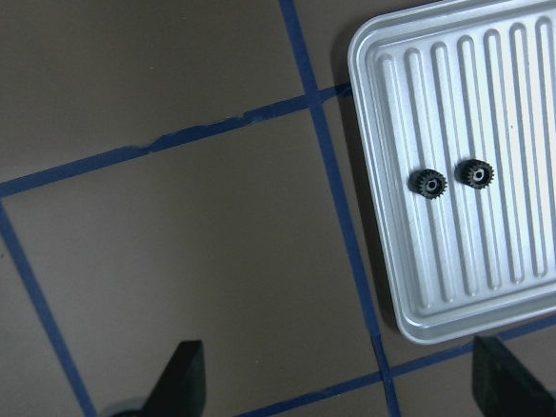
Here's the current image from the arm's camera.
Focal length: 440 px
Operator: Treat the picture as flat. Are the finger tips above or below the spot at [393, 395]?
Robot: In the picture, the finger tips are above the spot at [393, 395].
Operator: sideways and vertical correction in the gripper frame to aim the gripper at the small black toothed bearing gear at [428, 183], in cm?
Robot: Move the gripper 8.2 cm right and 4.2 cm up.
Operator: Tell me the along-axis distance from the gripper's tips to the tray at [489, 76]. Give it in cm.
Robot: 18.2 cm more.
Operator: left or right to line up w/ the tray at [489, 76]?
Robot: Going by the photo, right.
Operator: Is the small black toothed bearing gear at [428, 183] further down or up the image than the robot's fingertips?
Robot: In the image, the small black toothed bearing gear at [428, 183] appears further up.
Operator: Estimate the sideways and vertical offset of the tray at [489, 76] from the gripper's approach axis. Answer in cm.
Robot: The in-plane displacement from the gripper axis to the tray at [489, 76] amounts to 12.6 cm right and 12.1 cm up.
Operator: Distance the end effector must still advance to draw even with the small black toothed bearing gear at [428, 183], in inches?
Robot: 7.0 in or so.
